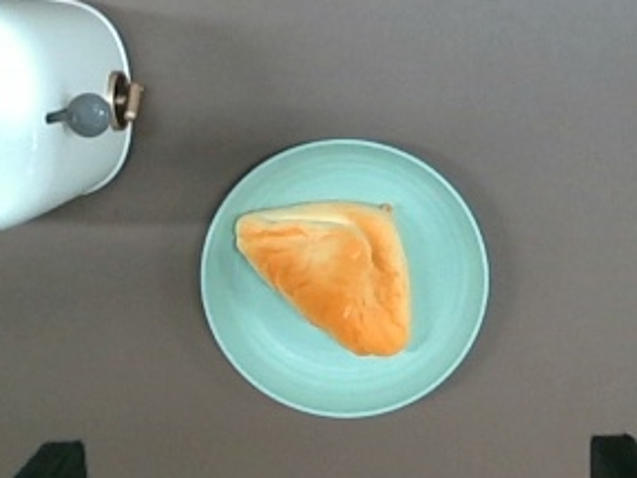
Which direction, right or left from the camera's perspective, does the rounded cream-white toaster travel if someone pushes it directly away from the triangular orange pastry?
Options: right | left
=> left
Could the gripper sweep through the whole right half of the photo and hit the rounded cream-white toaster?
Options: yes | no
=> no
